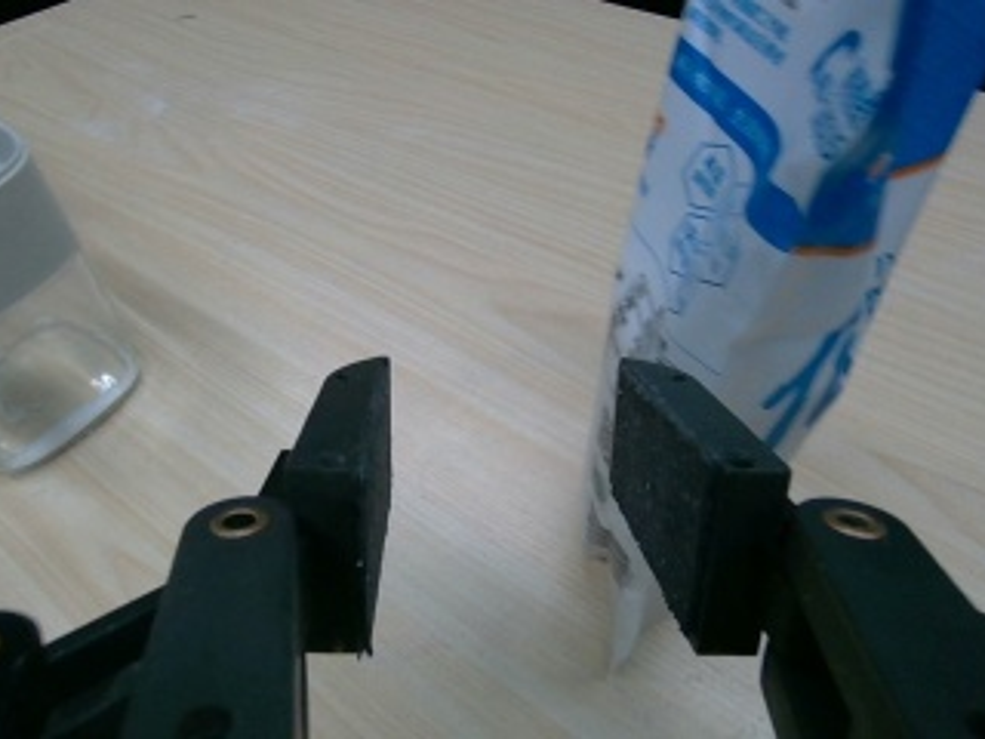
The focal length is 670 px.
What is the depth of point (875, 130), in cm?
9.5
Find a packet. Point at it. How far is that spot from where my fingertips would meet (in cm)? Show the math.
Where the fingertips would meet: pixel (498, 407), depth ≈ 11.2 cm
Packet: pixel (820, 87), depth ≈ 10.2 cm
Ahead = object depth - fingertip depth = 10.2 - 11.2 = -1.0 cm
Right of the fingertips ≈ 4.9 cm
Down from the fingertips ≈ -5.0 cm
Distance = sqrt(ahead^2 + right^2 + down^2) = sqrt((-1.0)^2 + 4.9^2 + (-5.0)^2) = 7.1 cm
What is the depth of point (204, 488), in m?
0.243
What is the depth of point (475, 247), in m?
0.330
